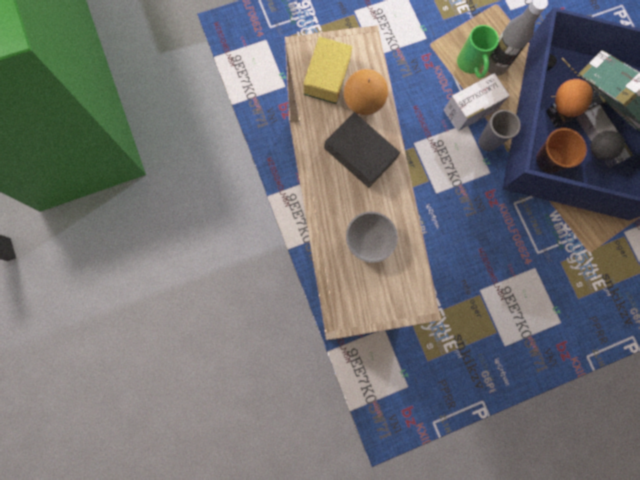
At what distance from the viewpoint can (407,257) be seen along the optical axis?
0.799 meters

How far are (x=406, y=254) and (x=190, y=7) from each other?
1811 millimetres

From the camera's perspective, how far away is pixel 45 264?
1.910 m

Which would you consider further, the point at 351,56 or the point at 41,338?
the point at 41,338

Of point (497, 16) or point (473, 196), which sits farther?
point (497, 16)

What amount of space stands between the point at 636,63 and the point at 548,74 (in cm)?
21.6

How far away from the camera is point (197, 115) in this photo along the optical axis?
6.727 feet

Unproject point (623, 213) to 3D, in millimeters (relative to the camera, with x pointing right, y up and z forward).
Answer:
(679, 59, 1138)

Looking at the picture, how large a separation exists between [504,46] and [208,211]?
4.049 ft

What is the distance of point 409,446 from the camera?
3.464ft

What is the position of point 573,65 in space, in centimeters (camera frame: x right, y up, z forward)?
(61.8, 42.6, 124.2)

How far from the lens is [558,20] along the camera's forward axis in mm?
1162

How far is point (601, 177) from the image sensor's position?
3.893ft

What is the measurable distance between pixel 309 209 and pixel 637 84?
0.678 metres

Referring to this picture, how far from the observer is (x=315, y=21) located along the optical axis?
1.243 metres

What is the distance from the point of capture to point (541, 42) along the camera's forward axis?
115.8 centimetres

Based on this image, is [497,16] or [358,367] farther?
[497,16]
